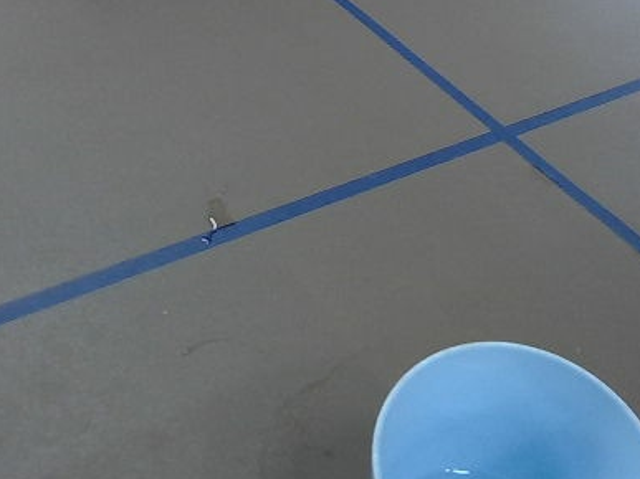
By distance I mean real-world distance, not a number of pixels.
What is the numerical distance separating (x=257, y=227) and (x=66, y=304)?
0.296 feet

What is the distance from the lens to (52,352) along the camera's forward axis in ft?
0.993

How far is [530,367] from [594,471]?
0.117 feet

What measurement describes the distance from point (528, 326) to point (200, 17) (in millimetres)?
303

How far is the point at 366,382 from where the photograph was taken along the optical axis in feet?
0.997

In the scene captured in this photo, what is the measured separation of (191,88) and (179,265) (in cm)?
14.0

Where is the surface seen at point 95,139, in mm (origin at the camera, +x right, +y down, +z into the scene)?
(-114, -51, 398)

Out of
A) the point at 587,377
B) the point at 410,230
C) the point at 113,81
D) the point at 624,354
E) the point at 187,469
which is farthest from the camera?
the point at 113,81

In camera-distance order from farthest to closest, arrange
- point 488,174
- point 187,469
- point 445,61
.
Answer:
1. point 445,61
2. point 488,174
3. point 187,469

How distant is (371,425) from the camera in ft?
0.952

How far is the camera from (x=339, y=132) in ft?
1.394

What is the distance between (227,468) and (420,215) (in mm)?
163

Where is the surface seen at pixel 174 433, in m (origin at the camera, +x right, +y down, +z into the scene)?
(-0.051, 0.069, 0.281)

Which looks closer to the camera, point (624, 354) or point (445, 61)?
point (624, 354)

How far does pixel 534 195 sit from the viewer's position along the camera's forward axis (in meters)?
0.402

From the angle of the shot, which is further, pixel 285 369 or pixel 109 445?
pixel 285 369

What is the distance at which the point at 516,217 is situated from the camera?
386 millimetres

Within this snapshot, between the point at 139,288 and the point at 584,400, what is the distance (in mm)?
191

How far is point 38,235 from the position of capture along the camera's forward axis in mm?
347

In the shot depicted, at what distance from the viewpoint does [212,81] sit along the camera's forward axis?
17.67 inches

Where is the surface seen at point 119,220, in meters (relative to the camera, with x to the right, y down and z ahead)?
(-0.091, -0.009, 0.358)

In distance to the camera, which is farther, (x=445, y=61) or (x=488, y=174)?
(x=445, y=61)

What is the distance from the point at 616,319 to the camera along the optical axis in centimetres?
34.0
